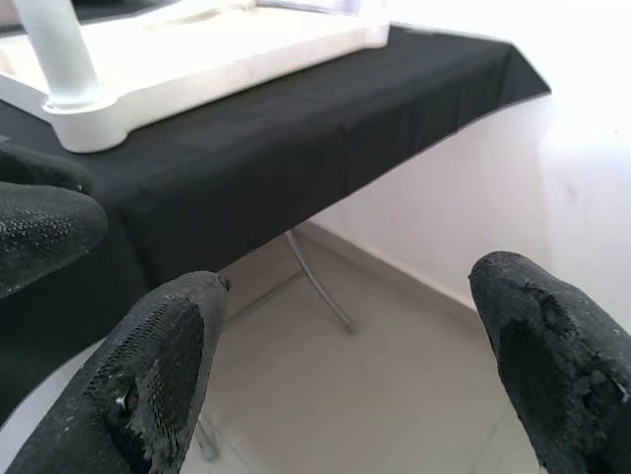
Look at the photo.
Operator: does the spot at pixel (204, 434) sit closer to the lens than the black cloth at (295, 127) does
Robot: No.
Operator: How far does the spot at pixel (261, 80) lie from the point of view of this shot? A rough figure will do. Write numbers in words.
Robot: Forty-nine centimetres.
